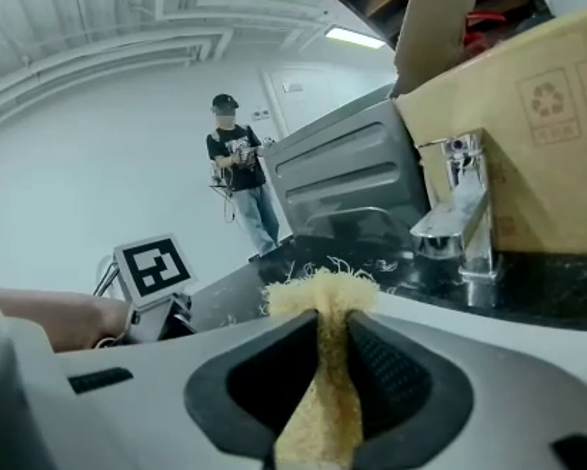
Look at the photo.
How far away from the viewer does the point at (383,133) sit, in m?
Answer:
The distance between the lens and the point at (383,133) is 0.404 meters.
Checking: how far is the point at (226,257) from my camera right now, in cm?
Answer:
The z-distance from the camera to the point at (226,257) is 212.2 centimeters.
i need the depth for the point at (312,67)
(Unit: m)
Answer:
From the lens, the point at (312,67) is about 2.354 meters away.
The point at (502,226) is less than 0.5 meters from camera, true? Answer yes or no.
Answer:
Yes.
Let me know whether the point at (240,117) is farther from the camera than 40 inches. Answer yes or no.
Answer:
Yes.
